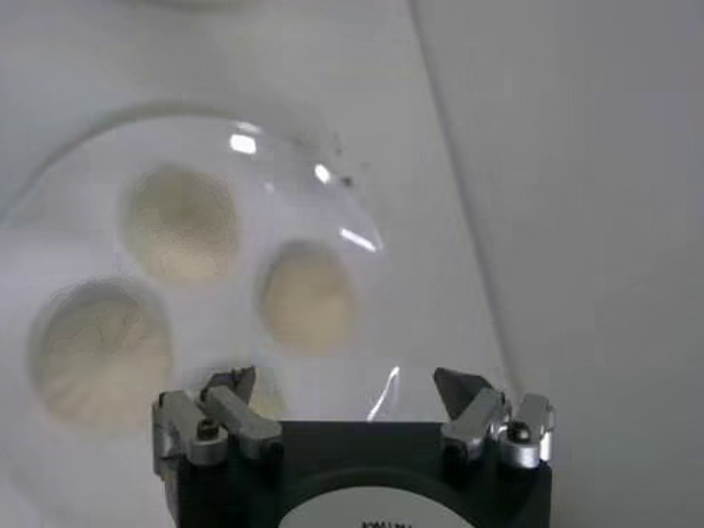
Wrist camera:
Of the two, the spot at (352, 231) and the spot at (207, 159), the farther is the spot at (352, 231).
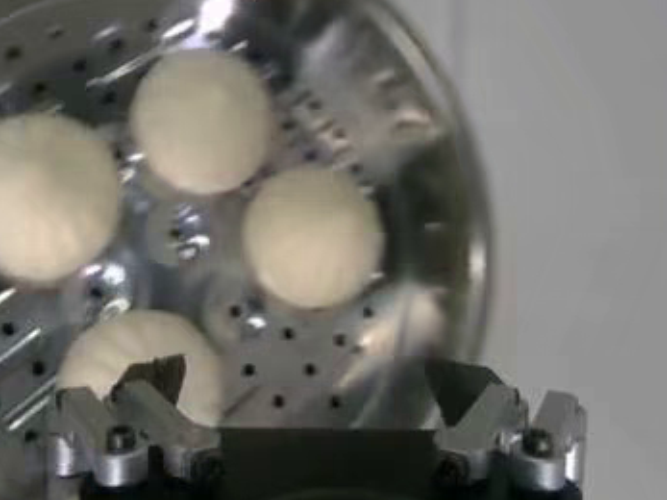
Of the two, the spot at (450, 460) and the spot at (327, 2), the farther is the spot at (327, 2).
